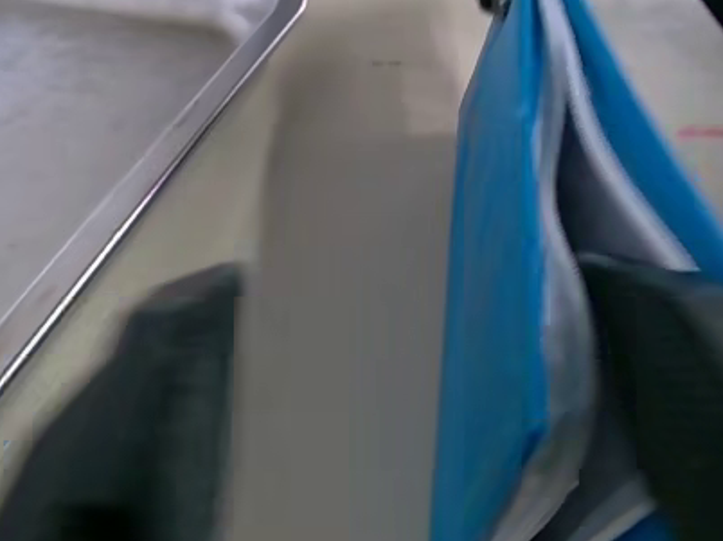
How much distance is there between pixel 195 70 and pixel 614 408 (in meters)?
0.23

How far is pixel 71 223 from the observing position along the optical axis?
0.21 m

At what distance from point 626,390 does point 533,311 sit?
0.01 metres

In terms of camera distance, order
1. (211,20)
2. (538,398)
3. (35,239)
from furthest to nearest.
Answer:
(211,20), (35,239), (538,398)

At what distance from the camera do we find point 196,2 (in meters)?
0.30

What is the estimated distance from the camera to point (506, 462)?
3.17 inches

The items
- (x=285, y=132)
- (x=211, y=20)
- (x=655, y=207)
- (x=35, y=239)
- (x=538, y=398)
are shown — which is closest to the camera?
(x=538, y=398)

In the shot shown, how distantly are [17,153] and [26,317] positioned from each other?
9.5 centimetres

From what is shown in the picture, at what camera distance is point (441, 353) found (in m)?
0.16

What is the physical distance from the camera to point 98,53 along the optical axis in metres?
0.28

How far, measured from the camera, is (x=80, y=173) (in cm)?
22.5

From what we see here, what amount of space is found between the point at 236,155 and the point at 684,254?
16.7cm

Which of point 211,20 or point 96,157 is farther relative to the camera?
point 211,20

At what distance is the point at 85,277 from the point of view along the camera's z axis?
17.6cm

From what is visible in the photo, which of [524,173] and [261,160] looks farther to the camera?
[261,160]

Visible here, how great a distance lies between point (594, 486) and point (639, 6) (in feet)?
1.00

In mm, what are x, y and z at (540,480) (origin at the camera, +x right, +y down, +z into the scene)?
(20, 23, 79)

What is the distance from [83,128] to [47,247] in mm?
62

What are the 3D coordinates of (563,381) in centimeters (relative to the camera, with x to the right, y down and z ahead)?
(2.2, 1.2, 7.7)

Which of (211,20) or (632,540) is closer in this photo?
(632,540)

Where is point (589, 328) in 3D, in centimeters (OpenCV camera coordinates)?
(2.6, 0.7, 8.2)

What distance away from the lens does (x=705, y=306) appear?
0.07 m

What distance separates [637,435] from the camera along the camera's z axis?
8.1 cm
